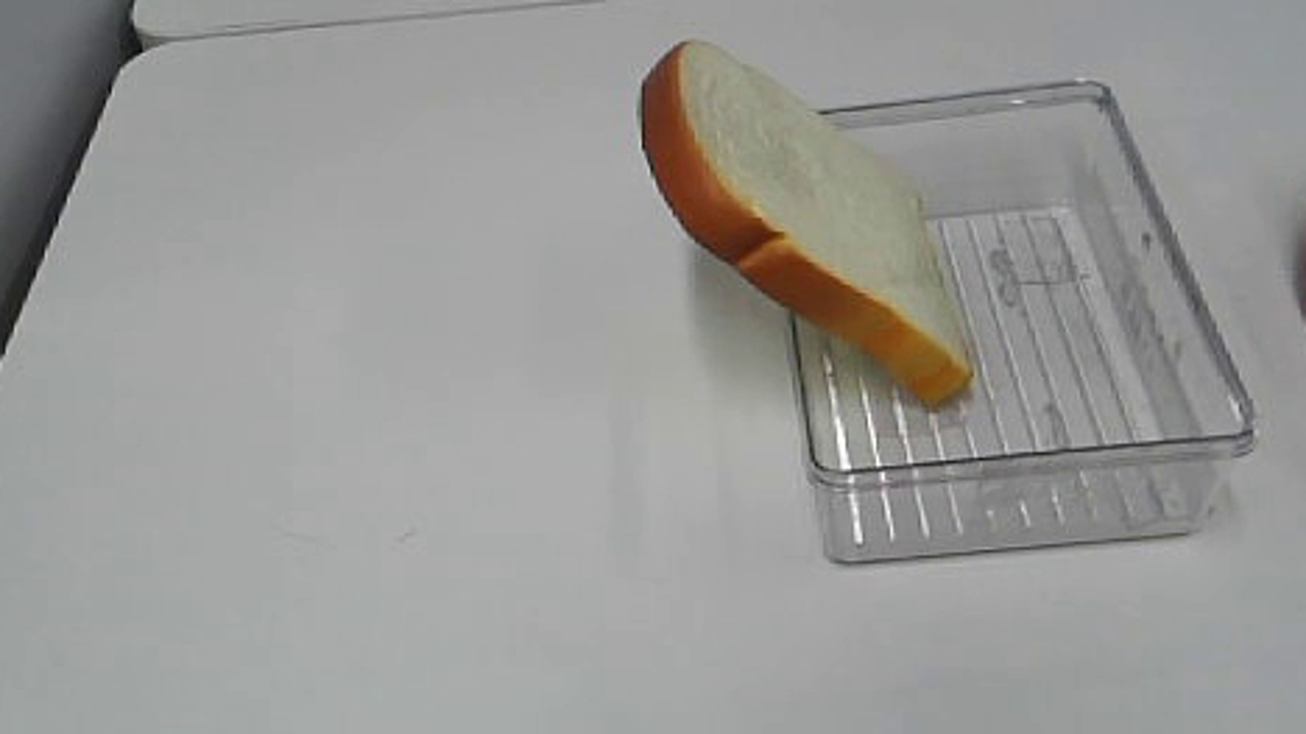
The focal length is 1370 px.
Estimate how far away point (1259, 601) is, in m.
0.42
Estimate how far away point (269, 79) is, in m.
0.66
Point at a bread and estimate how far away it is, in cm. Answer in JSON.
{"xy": [766, 182], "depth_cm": 44.2}
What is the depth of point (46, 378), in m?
0.54
